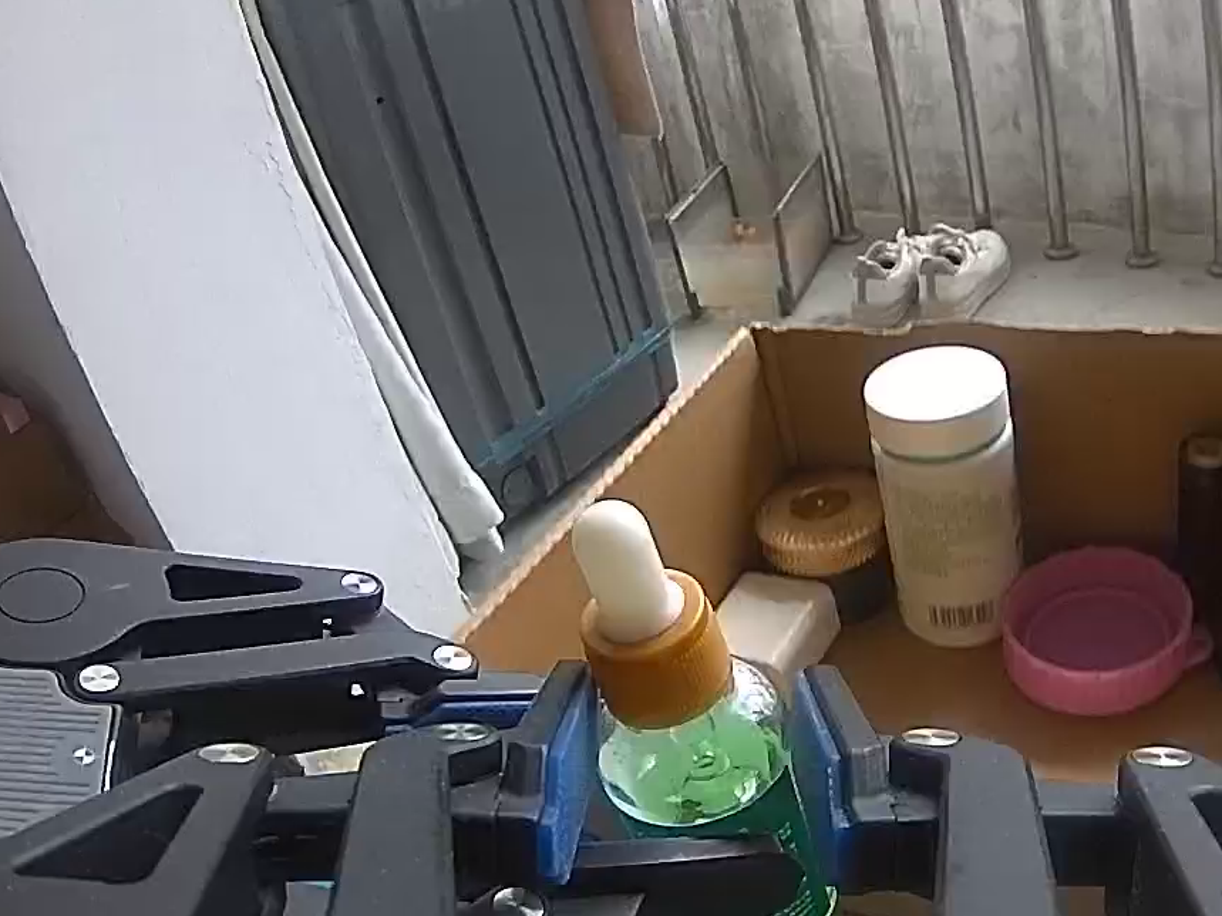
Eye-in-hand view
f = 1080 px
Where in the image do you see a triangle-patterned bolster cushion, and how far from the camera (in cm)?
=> There isn't a triangle-patterned bolster cushion in this view.
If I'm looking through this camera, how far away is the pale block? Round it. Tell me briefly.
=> Roughly 41 cm.
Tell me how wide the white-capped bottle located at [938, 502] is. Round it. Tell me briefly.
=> Around 5 cm, I'd say.
